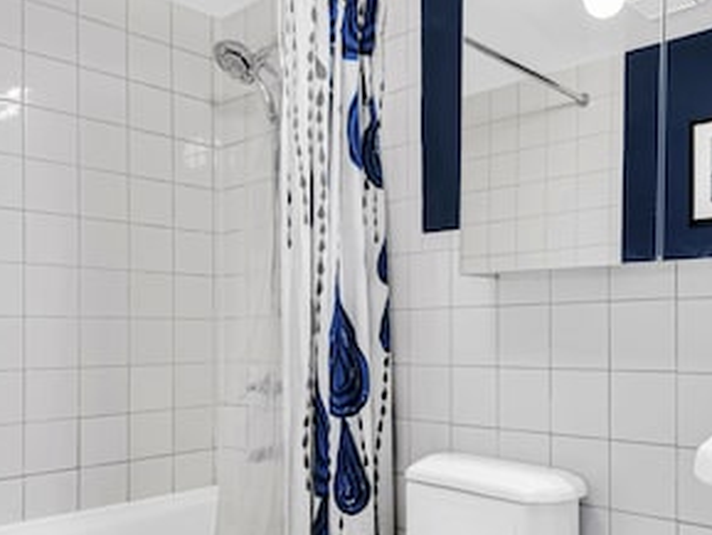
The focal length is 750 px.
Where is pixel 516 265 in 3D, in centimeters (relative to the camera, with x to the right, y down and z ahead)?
(38, 0, 175)

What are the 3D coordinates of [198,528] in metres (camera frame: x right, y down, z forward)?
(-0.51, 0.87, 2.52)

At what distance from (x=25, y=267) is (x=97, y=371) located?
1.25ft

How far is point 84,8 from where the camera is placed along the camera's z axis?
2535mm

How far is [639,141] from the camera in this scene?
1553 millimetres

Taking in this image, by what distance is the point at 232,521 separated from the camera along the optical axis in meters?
2.03

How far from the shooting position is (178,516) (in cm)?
249

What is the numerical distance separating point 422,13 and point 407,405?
3.52 feet

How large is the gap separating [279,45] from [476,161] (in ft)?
1.90

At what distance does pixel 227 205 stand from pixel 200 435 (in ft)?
2.69

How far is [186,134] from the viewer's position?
2.78 meters

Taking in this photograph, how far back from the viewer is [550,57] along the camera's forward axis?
1.73 m

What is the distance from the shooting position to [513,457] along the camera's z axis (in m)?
1.78

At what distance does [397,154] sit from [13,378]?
4.26 feet

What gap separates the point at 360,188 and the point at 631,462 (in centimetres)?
100

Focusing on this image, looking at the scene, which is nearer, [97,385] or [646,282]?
[646,282]

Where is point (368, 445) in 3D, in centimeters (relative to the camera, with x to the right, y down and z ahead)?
(4, 48, 198)

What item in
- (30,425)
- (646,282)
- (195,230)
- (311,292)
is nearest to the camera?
(646,282)

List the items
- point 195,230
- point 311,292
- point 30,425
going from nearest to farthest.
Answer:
1. point 311,292
2. point 30,425
3. point 195,230

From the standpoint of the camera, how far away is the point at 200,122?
2.82m

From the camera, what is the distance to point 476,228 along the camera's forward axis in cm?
184

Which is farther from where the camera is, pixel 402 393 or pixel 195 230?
pixel 195 230

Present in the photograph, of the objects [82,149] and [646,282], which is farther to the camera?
[82,149]
